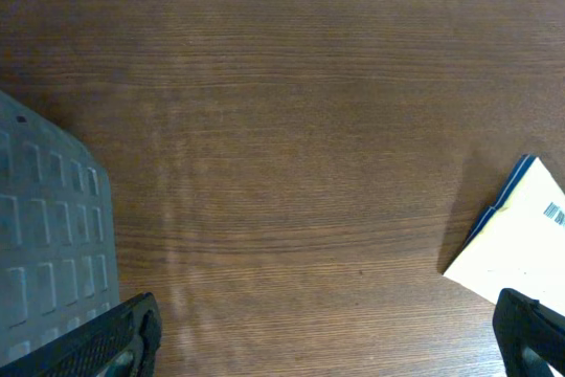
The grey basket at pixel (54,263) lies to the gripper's left.
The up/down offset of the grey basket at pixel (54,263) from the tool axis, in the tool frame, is 6.4cm down.
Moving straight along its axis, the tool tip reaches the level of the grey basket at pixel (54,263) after 10.0cm.
